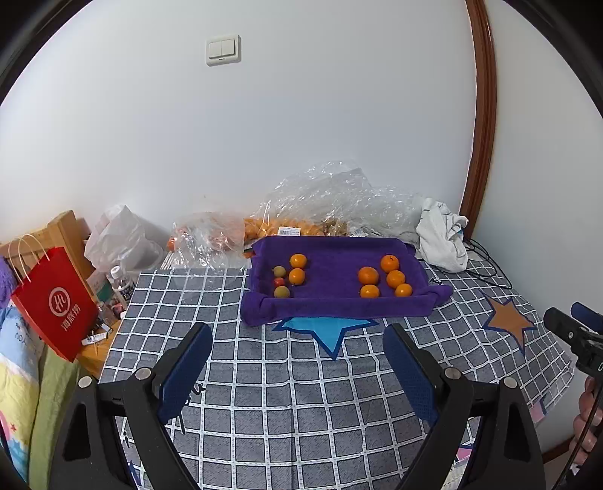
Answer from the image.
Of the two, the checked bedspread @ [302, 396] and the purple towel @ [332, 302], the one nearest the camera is the checked bedspread.
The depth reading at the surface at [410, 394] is 7.5 centimeters.
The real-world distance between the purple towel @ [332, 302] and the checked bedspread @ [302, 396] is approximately 16.3 centimeters.
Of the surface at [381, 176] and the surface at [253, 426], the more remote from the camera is the surface at [381, 176].
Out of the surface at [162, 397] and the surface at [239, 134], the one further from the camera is the surface at [239, 134].
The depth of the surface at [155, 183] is 57.3 centimeters.
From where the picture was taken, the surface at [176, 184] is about 58.4 centimeters away.
